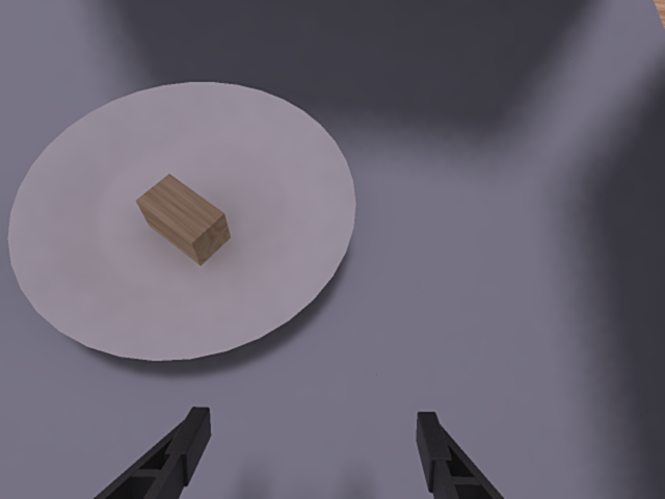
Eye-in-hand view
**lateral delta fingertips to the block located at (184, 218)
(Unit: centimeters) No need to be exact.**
9cm to the left.

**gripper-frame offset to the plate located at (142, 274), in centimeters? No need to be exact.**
13cm to the left / 1cm up / 15cm forward.

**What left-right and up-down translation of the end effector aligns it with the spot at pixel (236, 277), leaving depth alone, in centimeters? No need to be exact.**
6cm to the left / 1cm up.

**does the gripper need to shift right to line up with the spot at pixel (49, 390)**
No.

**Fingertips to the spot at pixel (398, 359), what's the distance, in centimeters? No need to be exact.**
14cm.

